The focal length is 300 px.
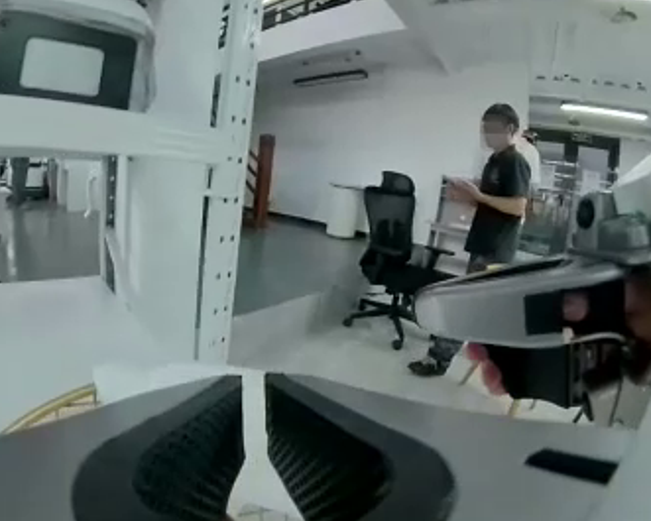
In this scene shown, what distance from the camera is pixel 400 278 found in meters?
1.996

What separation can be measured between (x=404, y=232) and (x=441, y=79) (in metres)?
2.776

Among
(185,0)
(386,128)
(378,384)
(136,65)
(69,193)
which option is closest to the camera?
(136,65)

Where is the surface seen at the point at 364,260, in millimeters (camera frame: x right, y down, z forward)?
(286, 2, 2216)

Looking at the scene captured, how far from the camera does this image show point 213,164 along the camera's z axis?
1.224 ft

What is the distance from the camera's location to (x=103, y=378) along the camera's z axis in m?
0.247

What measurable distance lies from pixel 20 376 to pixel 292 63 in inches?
204.49

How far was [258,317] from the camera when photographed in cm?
154.4

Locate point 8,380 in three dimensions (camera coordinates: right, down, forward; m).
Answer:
(-0.465, 0.207, 0.285)

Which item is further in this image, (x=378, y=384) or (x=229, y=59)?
(x=378, y=384)

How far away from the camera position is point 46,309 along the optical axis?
0.496 metres

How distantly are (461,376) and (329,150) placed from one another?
3992 mm

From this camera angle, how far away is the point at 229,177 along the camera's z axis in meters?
0.393

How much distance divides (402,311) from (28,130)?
90.85 inches

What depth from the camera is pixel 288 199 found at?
214.54 inches

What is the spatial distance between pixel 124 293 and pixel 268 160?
11.367ft

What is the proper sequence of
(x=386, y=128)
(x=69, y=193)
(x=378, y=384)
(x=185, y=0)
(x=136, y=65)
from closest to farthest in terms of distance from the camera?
1. (x=136, y=65)
2. (x=185, y=0)
3. (x=378, y=384)
4. (x=69, y=193)
5. (x=386, y=128)

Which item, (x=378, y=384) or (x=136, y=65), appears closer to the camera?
(x=136, y=65)

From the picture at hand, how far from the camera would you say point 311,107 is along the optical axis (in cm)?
483.4

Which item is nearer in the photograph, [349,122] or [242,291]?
[242,291]

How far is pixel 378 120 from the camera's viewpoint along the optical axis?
428.8 cm

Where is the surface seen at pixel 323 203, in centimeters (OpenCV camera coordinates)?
(-1.5, -95.4, 502.3)

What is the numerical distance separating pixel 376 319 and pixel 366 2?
3290mm
